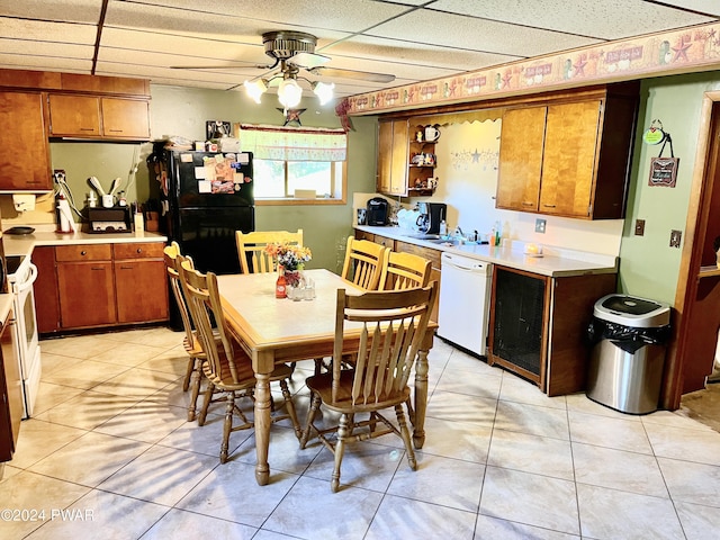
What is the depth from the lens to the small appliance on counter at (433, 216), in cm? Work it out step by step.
Edge pixels: (432, 202), (432, 234)
Real span across the line of sight ≈ 32.0 cm
Span in pixels = 234 - 202 = 32 px
Focal length ≈ 530 px
Distance = focal length · real span / span in pixels = 530 · 32.0 / 32 = 530.0 cm
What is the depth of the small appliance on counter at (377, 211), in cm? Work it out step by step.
Edge pixels: (377, 196), (377, 226)
Real span across the line of sight ≈ 32.7 cm
Span in pixels = 226 - 196 = 30 px
Distance = focal length · real span / span in pixels = 530 · 32.7 / 30 = 577.7 cm
